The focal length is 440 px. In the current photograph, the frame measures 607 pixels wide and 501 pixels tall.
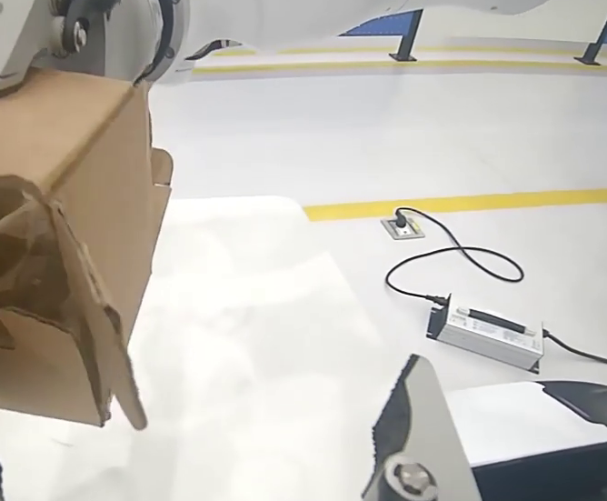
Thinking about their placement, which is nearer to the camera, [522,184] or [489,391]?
[489,391]

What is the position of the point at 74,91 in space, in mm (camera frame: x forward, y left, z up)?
(118, 62, 45)

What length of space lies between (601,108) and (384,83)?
46.84 inches

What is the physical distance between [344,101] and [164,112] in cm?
99.0

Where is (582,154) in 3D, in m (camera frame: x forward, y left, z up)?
(2.459, -1.265, 0.426)

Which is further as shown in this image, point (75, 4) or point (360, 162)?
point (360, 162)

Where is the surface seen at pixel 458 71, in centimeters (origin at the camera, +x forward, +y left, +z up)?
(326.9, -93.5, 109.7)

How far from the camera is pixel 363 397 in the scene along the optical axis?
0.39 metres

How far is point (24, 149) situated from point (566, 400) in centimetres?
86.5

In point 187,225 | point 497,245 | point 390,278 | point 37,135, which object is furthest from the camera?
point 497,245

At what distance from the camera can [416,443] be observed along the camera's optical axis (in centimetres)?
9.5

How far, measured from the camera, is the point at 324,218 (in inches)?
68.33

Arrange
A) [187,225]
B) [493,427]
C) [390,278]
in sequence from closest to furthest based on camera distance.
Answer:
[187,225], [493,427], [390,278]

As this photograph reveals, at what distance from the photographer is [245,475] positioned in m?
0.30

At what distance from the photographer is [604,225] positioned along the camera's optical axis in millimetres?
1975

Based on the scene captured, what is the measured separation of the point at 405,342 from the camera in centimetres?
129.9

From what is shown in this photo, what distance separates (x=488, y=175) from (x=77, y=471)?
2156mm

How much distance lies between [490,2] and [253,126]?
2.03 meters

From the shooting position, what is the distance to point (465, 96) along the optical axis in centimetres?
290.4

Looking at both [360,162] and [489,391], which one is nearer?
[489,391]

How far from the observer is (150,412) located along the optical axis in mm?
321

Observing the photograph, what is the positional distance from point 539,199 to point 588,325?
27.75 inches

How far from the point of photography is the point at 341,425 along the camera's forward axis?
0.36 m
